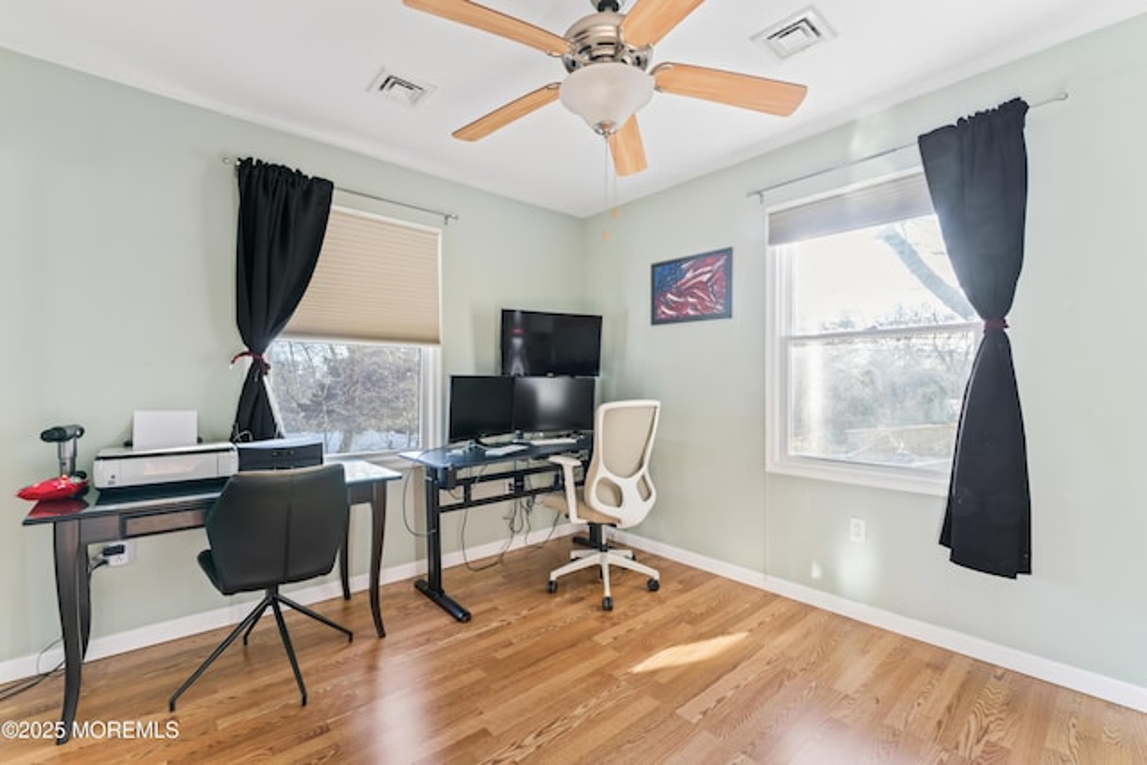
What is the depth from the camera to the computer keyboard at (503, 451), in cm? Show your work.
Edge pixels: (485, 453), (527, 446)
Physical size parallel to the image plane ≈ 27.0 cm
Size in pixels = √((527 - 485)² + (453 - 446)²) = 43 px
Focal length ≈ 510 px
Distance = focal length · physical size / size in pixels = 510 · 27.0 / 43 = 320.2 cm
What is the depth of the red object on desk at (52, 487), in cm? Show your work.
Edge pixels: (16, 494), (87, 484)
Physical size parallel to the image plane ≈ 26.8 cm
Size in pixels = √((87 - 16)² + (494 - 484)²) = 72 px
Distance = focal length · physical size / size in pixels = 510 · 26.8 / 72 = 189.8 cm
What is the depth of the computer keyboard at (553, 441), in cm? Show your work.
Edge pixels: (526, 442), (579, 440)
Physical size parallel to the image plane ≈ 36.7 cm
Size in pixels = √((579 - 526)² + (442 - 440)²) = 53 px
Distance = focal length · physical size / size in pixels = 510 · 36.7 / 53 = 353.2 cm
